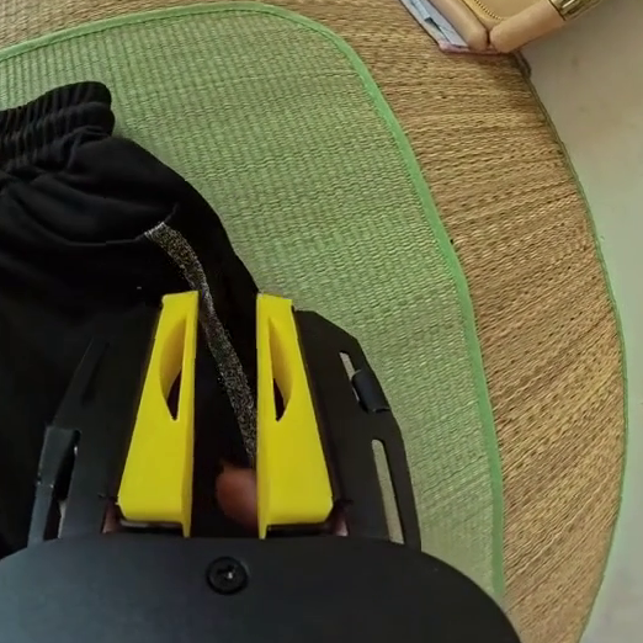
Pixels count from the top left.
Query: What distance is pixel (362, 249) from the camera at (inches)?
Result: 7.4 in
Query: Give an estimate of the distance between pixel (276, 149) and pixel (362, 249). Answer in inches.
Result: 2.8 in
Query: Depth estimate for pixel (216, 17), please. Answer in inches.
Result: 6.6 in
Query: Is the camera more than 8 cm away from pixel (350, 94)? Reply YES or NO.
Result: YES
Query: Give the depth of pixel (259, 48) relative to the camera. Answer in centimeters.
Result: 17.7 cm
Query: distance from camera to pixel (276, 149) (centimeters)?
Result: 17.4 cm
